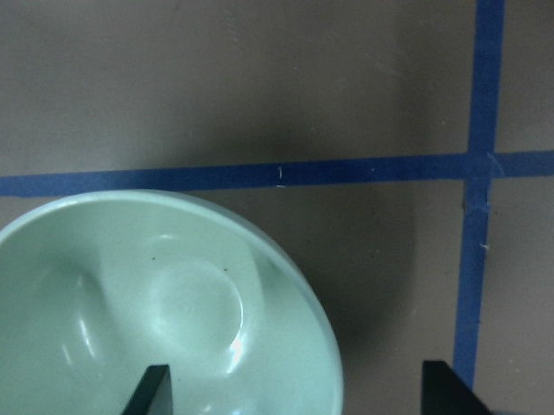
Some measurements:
- side shift to align with the green bowl at pixel (151, 303): left by 62 mm
- up/down move to align with the green bowl at pixel (151, 303) (tool frame): up by 16 mm
- depth of the green bowl at pixel (151, 303): 194 mm
